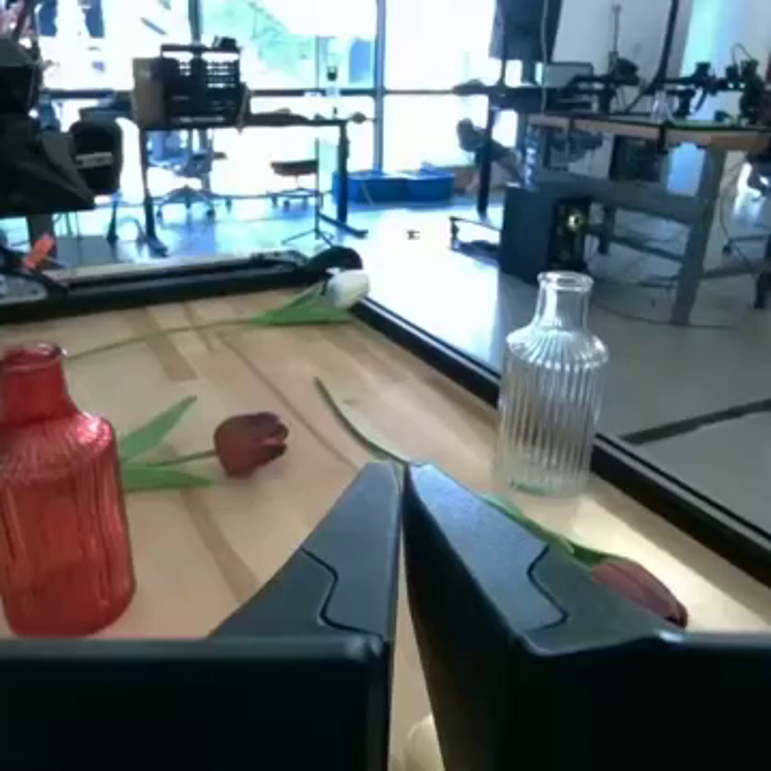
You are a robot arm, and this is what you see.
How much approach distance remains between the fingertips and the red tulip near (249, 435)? About 283 mm
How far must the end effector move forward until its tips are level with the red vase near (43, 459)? About 150 mm
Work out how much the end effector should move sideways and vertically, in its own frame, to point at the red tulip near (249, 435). Left by 70 mm / down by 123 mm
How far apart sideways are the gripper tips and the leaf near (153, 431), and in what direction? Left by 134 mm
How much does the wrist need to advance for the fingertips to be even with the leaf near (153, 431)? About 305 mm
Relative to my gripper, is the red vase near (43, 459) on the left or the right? Left
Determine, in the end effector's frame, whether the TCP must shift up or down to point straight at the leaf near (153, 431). Down
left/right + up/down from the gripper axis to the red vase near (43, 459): Left by 131 mm / down by 71 mm
